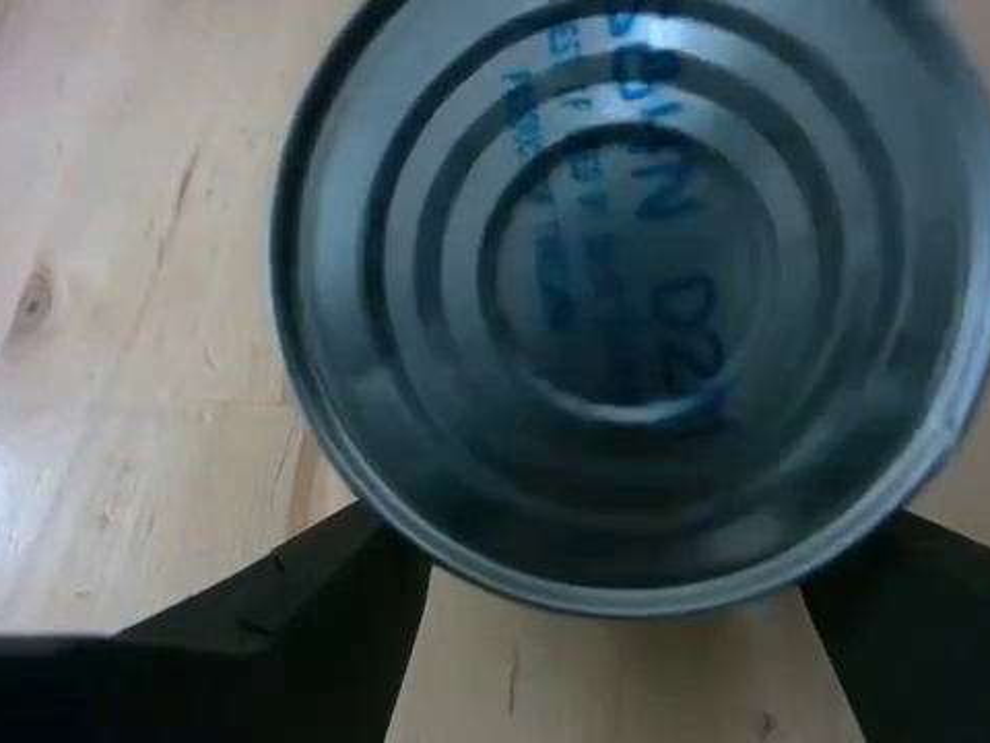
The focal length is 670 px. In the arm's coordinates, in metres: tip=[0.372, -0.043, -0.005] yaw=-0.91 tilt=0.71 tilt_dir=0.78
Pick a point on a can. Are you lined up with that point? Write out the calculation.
Can: pixel (642, 289)
Spot straight below the gripper: (616, 494)
Error right in the image ≈ 0.004 m
Error up in the image ≈ 0.016 m
Image right, in the arm's axes = (cos(yaw), sin(yaw)) = (cos(-0.91), sin(-0.91)) = (0.614, -0.790)
Image up, in the arm's axes = (-sin(yaw), cos(yaw)) = (0.790, 0.614)
Move = error right * image right + error up * image up = 0.004 * (0.614, -0.790) + 0.016 * (0.790, 0.614) = (0.015, 0.007) m
Target = tip + move = (0.372, -0.043) + (0.015, 0.007) = (0.387, -0.036) m
Length of the move = sqrt(0.015^2 + 0.007^2) = 0.017 m
Lined up (within 0.02 m)? 0.017 < 0.02, so yes
